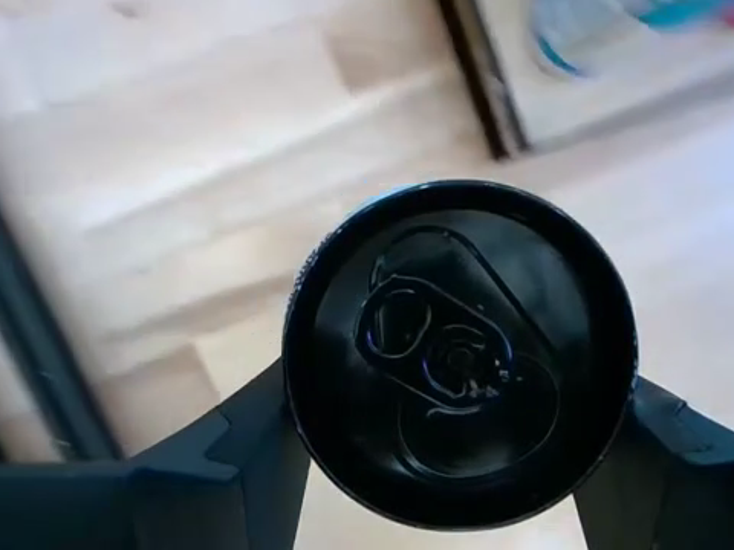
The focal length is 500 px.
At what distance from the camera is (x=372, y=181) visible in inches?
11.07

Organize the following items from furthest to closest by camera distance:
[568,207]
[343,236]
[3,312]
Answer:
[568,207], [3,312], [343,236]

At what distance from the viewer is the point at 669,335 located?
318 mm

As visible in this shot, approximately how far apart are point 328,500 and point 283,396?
0.244 meters

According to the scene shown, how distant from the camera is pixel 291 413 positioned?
0.079m

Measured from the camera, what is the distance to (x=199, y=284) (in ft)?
0.897

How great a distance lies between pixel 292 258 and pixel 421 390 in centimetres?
20.7

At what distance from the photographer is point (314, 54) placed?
0.884 ft

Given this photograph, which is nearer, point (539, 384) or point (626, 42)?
point (539, 384)

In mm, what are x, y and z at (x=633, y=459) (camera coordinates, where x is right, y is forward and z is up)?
(37, 67, -25)

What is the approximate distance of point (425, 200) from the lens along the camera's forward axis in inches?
3.13

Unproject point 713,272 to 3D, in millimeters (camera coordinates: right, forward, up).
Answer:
(227, 319, 1)

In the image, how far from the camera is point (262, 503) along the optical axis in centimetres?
7.0

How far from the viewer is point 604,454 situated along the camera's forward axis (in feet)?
0.240

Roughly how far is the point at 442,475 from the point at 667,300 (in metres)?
0.298

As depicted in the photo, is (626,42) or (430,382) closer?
(430,382)

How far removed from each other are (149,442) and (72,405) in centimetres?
4.5
